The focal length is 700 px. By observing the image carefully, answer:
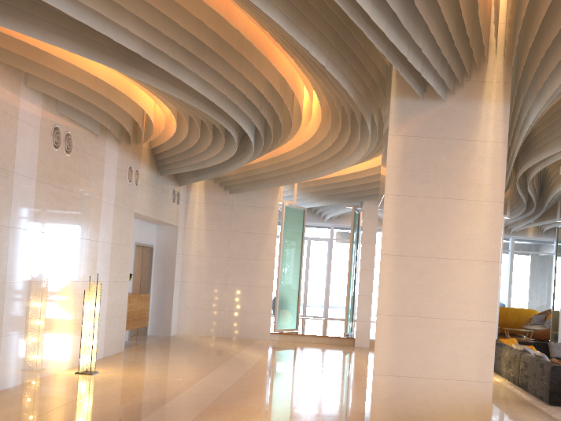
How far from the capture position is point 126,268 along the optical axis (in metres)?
13.1

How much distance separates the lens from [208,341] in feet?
52.3

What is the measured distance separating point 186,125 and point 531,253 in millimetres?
15866

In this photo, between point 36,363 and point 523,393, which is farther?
point 523,393

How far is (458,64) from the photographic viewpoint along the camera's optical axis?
6949mm

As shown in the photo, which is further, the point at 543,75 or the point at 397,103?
the point at 397,103

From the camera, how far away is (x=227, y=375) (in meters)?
10.7

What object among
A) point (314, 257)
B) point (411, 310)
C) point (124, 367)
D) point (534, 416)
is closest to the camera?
point (411, 310)

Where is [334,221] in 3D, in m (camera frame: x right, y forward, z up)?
(1.87, 24.00, -0.38)

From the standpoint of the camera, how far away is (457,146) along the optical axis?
721cm

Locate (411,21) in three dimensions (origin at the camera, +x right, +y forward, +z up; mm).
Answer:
(1060, 5675, 1516)

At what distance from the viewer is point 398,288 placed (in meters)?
7.12

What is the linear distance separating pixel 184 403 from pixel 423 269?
3.32 metres

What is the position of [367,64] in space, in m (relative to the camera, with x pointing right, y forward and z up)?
(0.90, 7.23, 1.49)

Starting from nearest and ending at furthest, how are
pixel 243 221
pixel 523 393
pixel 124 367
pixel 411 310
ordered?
pixel 411 310
pixel 523 393
pixel 124 367
pixel 243 221

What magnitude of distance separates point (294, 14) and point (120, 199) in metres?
7.67

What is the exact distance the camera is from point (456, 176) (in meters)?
7.18

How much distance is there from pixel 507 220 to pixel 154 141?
10.3 m

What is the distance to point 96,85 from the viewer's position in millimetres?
9551

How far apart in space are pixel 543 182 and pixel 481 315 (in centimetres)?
861

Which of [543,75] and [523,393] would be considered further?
[523,393]

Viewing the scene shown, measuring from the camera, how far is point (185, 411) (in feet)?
25.6

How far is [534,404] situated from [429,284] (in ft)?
12.0
